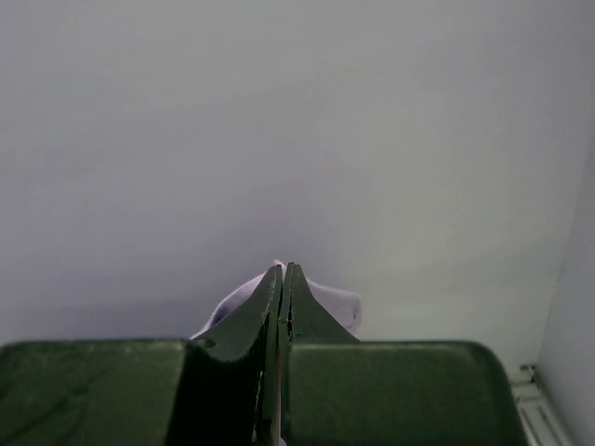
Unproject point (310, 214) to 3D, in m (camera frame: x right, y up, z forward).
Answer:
(0.013, 0.014, 0.464)

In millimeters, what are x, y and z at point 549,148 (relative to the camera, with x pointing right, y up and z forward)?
(287, 89, 416)

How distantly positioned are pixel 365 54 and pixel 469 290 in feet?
1.24

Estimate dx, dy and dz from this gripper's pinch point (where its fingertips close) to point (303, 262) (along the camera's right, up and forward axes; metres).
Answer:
(0.011, -0.032, 0.361)

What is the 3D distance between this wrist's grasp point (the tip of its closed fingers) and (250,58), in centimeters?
27.8

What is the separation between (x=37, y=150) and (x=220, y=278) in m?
0.27

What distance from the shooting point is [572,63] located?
0.36 metres

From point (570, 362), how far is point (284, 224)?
48.3 centimetres

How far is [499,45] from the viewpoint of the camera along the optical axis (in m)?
0.35

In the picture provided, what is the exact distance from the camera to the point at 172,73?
362 millimetres

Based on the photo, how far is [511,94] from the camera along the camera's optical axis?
380 mm

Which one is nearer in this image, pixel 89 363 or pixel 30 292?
pixel 89 363

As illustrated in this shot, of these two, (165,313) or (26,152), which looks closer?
(26,152)

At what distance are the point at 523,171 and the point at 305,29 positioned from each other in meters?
0.30

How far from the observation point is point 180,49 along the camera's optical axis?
0.35m

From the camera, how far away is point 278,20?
33.6cm

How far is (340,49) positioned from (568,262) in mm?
424

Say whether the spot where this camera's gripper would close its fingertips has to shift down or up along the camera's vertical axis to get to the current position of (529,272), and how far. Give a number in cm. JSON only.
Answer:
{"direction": "down", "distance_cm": 4.9}

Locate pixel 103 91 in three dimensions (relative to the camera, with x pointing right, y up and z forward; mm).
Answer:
(-199, 137, 371)

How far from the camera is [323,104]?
0.38m

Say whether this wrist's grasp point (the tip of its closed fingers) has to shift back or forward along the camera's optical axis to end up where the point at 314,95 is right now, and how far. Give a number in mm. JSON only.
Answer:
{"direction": "forward", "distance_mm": 228}

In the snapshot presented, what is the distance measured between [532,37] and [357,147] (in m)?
0.19

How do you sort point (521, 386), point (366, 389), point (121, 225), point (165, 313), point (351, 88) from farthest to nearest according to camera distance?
point (521, 386) → point (165, 313) → point (121, 225) → point (351, 88) → point (366, 389)

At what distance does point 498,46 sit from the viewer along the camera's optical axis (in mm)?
353

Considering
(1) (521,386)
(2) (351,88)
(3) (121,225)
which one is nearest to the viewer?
(2) (351,88)

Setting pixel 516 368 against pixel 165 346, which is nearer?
pixel 165 346

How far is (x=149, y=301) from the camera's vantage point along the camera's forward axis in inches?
21.55
